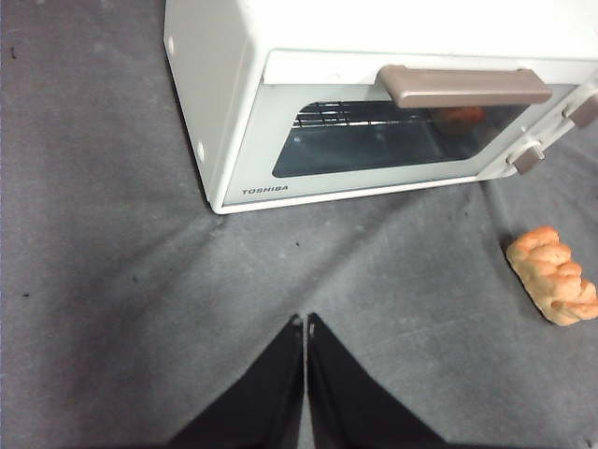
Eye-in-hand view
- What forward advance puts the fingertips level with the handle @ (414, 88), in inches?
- 6.3 in.
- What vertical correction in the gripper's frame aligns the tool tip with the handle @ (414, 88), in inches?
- Up: 2.3 in.
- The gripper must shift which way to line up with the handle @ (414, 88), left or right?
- Right.
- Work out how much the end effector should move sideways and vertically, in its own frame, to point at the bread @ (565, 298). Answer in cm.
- Right: 25.5 cm / down: 14.5 cm.
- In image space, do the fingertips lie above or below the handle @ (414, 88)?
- Below.
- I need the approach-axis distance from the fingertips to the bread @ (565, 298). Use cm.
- 26.4 cm.
